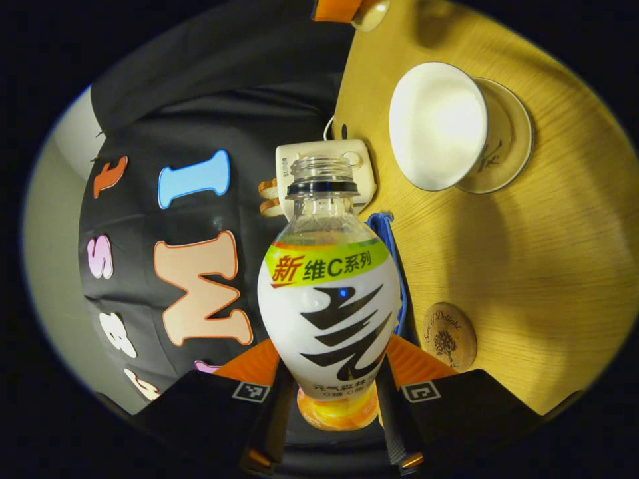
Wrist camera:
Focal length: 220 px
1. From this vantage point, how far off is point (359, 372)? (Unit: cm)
7.7 cm from the camera.
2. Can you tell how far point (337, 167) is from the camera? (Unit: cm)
Approximately 9.1 cm.
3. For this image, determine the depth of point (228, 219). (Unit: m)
Approximately 0.571 m.
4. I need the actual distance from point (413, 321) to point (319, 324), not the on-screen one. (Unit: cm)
About 24.8 cm apart.
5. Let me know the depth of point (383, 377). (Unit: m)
Estimated at 0.079 m.
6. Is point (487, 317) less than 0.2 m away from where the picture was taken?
yes
